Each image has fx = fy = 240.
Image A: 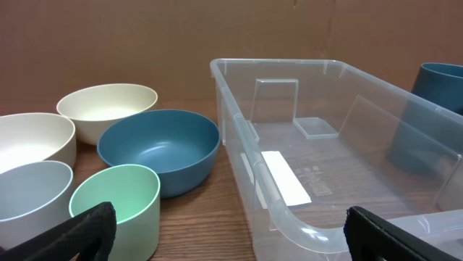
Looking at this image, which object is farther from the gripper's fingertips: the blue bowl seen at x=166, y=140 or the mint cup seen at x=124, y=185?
blue bowl
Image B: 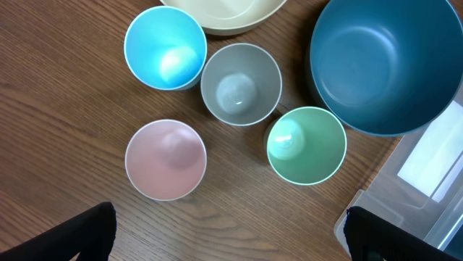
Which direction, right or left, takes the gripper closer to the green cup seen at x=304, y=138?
right
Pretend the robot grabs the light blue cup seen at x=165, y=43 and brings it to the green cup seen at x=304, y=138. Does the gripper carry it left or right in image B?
right
